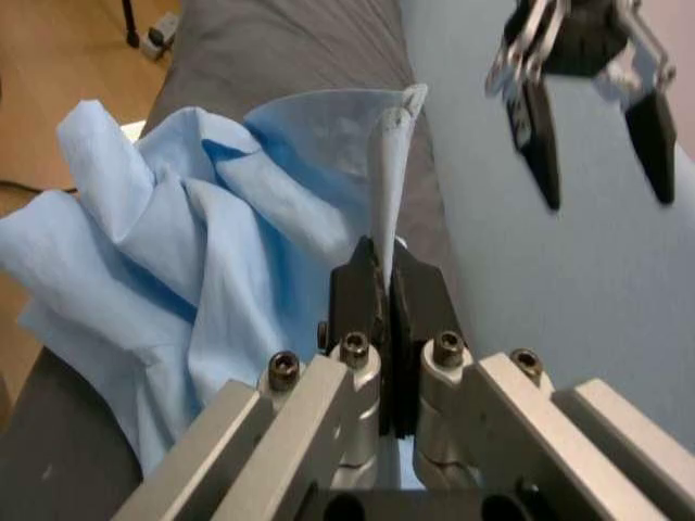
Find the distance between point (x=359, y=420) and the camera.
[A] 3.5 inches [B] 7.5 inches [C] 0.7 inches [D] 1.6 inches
A
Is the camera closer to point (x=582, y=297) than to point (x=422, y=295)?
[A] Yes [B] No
B
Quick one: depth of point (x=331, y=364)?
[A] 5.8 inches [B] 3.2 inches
B
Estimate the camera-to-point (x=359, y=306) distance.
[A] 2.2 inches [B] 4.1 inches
B
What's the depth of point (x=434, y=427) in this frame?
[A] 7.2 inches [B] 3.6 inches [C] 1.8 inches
B
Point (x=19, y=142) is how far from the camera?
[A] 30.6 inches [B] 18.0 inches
A
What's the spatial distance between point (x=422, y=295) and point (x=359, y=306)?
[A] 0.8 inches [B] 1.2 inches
A
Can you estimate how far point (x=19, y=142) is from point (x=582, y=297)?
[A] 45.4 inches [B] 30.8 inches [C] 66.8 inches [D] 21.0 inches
A
